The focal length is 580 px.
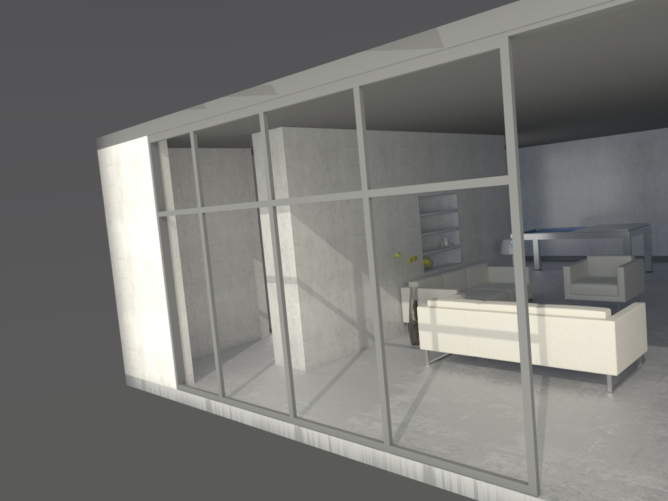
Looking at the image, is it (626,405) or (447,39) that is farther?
(626,405)

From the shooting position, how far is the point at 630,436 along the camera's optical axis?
12.5 feet

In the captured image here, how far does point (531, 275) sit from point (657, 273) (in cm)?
205

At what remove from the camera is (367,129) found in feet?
21.9

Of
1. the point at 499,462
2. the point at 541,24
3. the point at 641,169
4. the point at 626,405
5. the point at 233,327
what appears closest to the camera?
the point at 541,24

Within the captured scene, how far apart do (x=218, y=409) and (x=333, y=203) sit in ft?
8.04

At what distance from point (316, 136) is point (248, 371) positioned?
2.59m

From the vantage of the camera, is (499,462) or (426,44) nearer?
(426,44)

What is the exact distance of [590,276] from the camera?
7.86 meters

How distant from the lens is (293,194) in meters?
5.88

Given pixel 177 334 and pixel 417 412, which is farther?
pixel 177 334

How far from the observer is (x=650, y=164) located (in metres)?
11.0

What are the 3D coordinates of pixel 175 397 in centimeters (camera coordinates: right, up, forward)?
(-158, -147, 578)

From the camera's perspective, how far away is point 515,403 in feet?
15.0

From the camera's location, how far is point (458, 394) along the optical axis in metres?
4.87

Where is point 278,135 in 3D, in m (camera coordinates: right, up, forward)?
(-0.56, 1.16, 5.83)

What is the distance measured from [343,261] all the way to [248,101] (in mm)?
2469

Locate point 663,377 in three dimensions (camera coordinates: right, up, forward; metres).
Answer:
(2.76, -1.06, 4.85)

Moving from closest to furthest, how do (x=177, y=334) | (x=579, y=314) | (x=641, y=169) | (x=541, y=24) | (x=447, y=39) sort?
(x=541, y=24), (x=447, y=39), (x=579, y=314), (x=177, y=334), (x=641, y=169)

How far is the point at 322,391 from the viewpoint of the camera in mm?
5294

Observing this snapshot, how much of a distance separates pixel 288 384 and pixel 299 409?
43 cm

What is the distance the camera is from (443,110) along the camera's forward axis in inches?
223

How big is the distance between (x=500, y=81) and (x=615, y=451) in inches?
106
